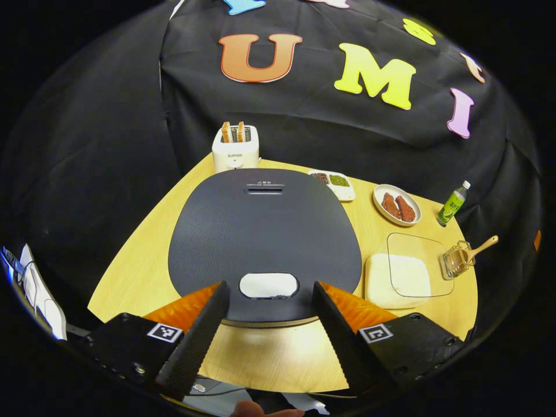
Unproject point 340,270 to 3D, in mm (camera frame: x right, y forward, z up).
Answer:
(61, 163, -69)

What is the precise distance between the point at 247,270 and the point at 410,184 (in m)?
0.885

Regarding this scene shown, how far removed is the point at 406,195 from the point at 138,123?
1065mm

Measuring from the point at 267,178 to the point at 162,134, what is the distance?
70.5cm

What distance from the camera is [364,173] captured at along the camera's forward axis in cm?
73.3

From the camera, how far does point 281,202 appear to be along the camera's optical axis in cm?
22.9

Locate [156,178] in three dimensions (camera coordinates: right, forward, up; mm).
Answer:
(-568, 723, 161)

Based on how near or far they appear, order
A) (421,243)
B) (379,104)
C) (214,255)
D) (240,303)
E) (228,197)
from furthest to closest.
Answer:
1. (379,104)
2. (421,243)
3. (228,197)
4. (214,255)
5. (240,303)

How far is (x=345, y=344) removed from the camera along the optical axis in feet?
0.231

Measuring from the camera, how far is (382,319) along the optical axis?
0.078 meters

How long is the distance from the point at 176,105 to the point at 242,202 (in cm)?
73.6

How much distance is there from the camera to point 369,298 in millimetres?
264

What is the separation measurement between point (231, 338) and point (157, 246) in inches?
11.11

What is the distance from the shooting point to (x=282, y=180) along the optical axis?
0.864 ft

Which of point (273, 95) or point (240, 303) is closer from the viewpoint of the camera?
point (240, 303)

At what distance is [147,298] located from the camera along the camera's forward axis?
25.9cm

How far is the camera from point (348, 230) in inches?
7.92

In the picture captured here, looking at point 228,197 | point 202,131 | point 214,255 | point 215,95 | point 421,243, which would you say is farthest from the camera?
point 202,131

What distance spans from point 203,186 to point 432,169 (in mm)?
927

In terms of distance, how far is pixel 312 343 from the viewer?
229 millimetres

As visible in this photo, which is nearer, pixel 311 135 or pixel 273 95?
pixel 273 95

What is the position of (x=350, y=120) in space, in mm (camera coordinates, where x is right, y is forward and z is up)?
(272, 584, 375)

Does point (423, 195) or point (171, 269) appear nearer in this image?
point (171, 269)
